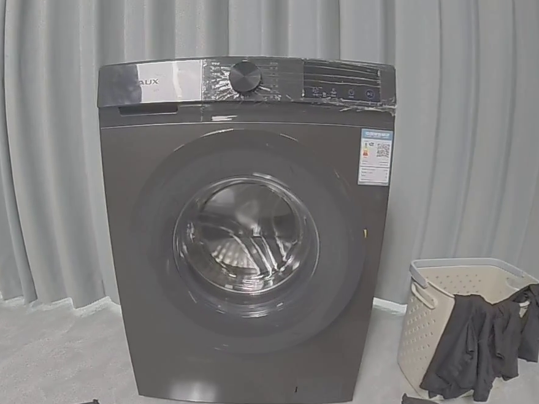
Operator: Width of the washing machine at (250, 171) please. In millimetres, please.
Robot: 581 mm
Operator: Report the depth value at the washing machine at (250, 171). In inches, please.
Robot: 23.0 in
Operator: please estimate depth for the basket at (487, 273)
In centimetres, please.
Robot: 90.2 cm
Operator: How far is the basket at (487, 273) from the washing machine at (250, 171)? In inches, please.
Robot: 35.0 in
